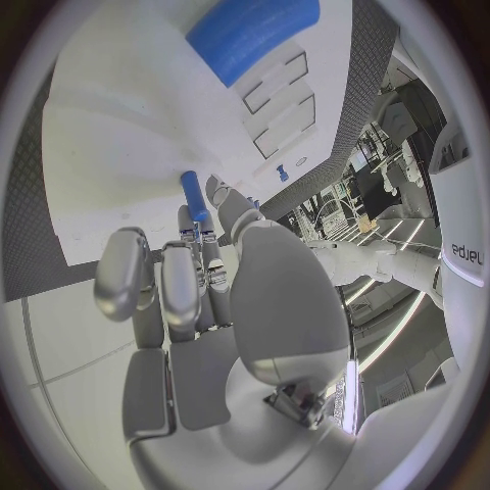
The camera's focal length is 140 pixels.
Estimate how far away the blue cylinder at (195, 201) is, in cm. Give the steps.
Physical span: about 4.4 cm
Edge pixels: (186, 172), (201, 220)
Span in pixels = sqrt((201 - 186)^2 + (220 - 172)^2) = 50 px
Distance from the camera = focal length * physical span / span in pixels = 140 * 4.4 / 50 = 12.3 cm
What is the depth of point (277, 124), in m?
0.108
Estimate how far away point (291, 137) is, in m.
0.131
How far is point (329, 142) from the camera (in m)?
0.204
